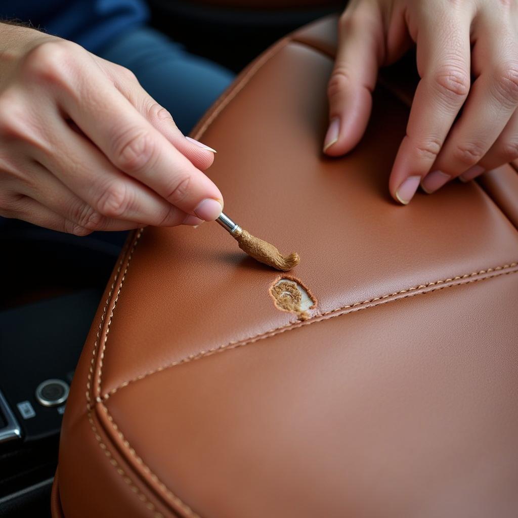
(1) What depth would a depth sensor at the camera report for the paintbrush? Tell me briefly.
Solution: It's 352mm away.
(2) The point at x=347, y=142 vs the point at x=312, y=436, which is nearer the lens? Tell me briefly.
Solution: Looks like the point at x=312, y=436.
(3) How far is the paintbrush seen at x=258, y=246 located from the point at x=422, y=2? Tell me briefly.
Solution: Looks like 146mm.
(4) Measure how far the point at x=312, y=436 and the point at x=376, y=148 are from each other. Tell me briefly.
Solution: Around 157mm.
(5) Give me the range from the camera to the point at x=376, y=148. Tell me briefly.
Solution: Around 410mm.
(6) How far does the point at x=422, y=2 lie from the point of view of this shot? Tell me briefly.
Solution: Roughly 403mm from the viewpoint.
